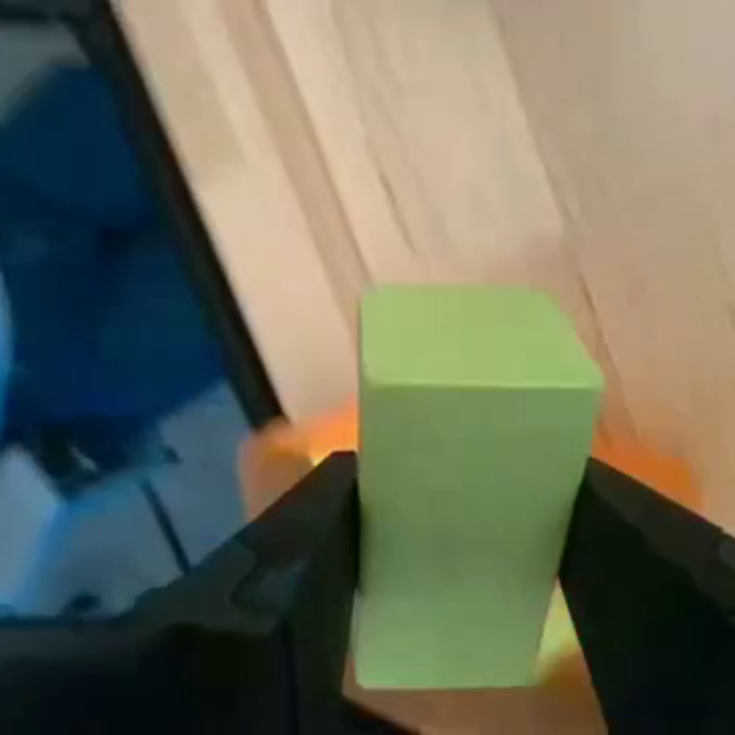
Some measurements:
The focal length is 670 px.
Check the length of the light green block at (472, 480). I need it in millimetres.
65 mm.

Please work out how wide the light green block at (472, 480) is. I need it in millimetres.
29 mm.

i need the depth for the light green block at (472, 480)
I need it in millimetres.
86 mm.

